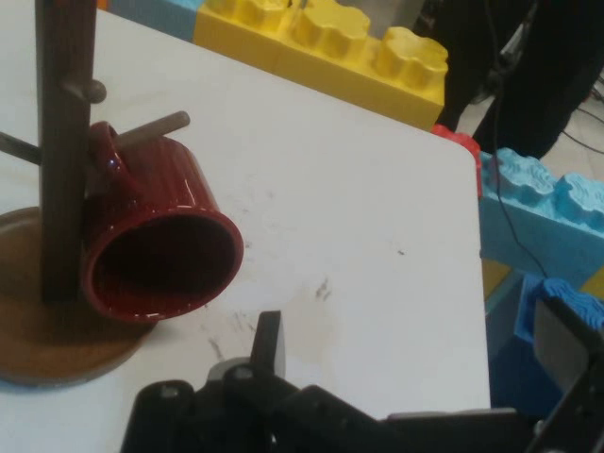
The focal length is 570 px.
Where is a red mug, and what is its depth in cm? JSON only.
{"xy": [164, 252], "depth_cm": 42.7}
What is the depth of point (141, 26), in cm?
70.2
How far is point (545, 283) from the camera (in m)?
0.93
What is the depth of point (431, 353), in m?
0.49
